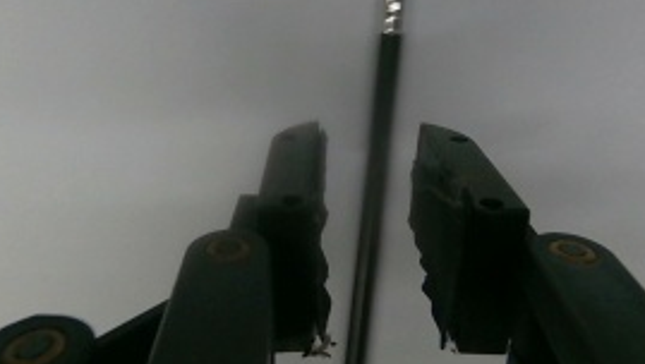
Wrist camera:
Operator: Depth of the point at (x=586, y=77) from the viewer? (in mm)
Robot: 128
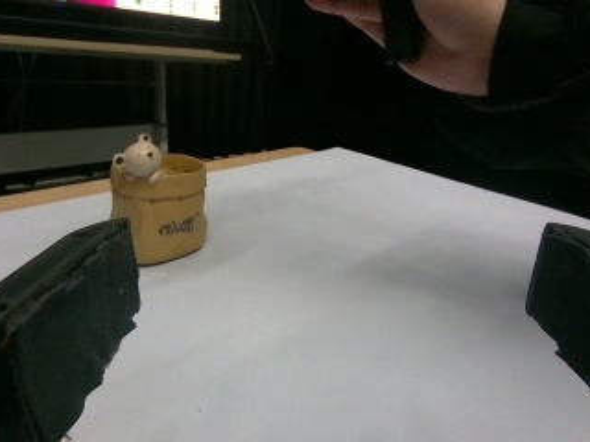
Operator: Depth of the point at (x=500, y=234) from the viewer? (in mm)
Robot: 483
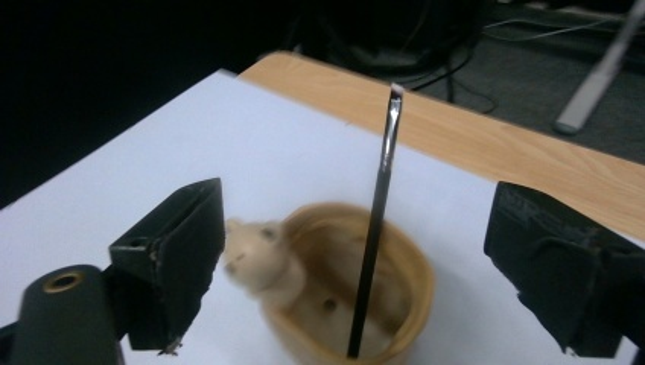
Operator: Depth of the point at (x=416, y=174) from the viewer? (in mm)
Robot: 266
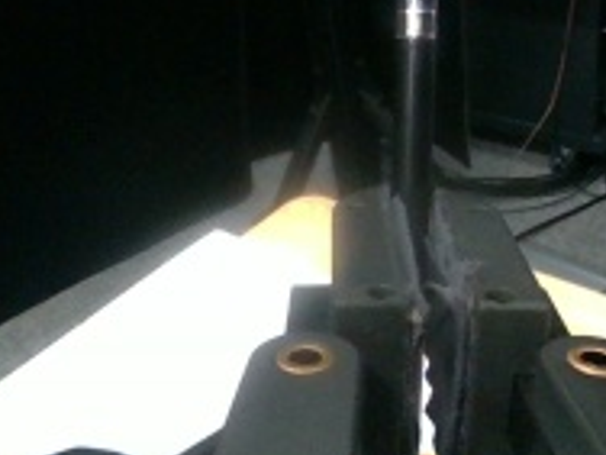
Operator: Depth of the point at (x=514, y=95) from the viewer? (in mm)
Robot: 1528
